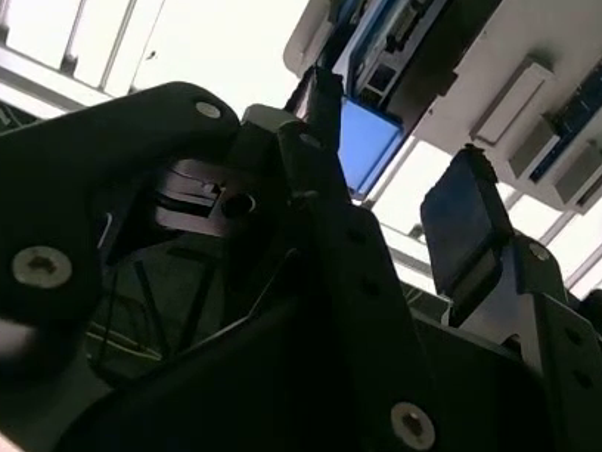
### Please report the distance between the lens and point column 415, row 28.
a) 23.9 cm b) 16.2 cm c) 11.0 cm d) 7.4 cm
b

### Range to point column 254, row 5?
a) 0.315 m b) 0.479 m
a

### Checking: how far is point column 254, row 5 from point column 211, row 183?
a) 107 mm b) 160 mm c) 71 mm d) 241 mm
d

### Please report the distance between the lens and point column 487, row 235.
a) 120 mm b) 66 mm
a

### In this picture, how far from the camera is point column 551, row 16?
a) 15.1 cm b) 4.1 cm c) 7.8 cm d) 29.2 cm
d

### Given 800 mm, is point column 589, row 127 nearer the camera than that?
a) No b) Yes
b

